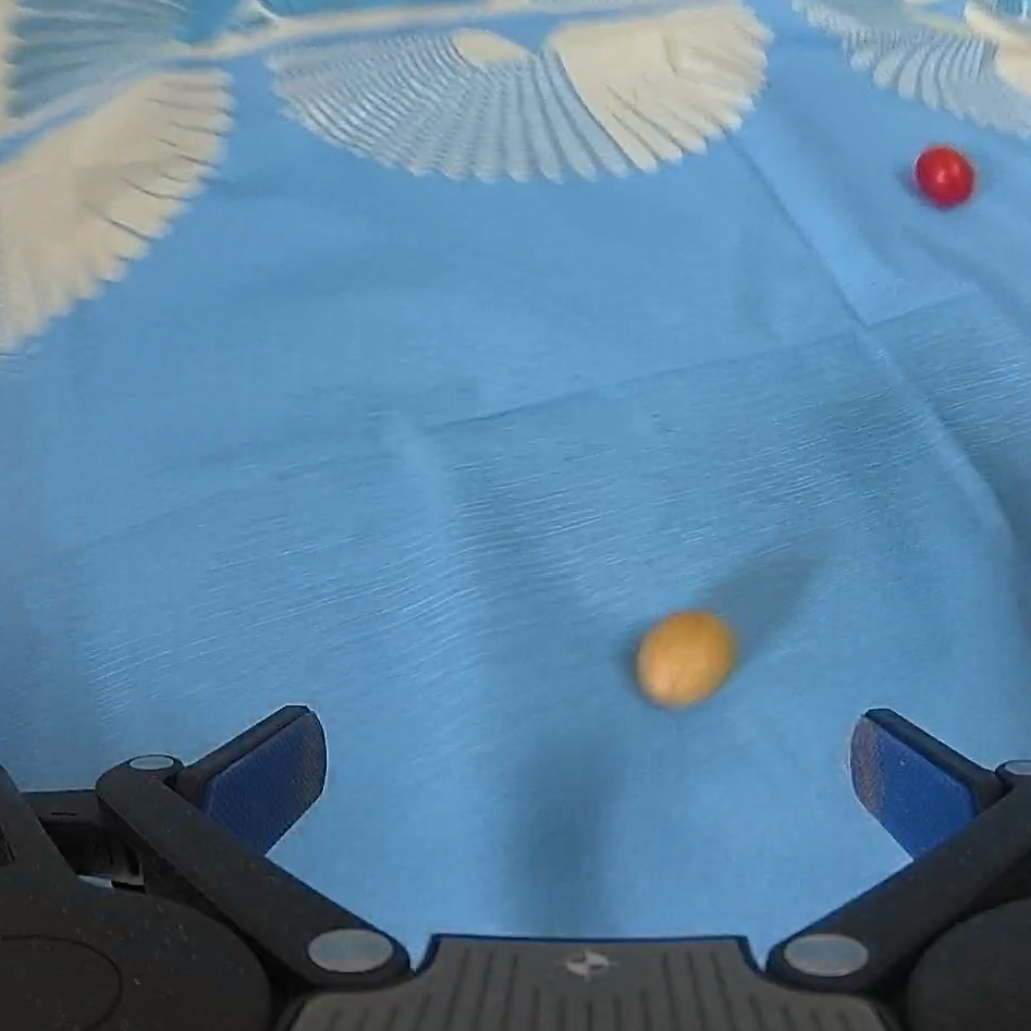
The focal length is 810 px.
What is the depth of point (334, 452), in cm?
25.5
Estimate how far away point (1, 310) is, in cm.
27.1
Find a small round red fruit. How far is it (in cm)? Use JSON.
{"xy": [943, 173], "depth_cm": 32.9}
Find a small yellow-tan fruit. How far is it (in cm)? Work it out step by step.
Location: (686, 660)
Opposite edges: (634, 680), (735, 637)
Span in pixels = sqrt((735 - 634)**2 + (680 - 637)**2) = 110 px
Physical span ~ 3.0 cm
Depth = focal length * physical span / span in pixels = 810 * 3.0 / 110 = 22.1 cm
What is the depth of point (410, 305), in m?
0.286
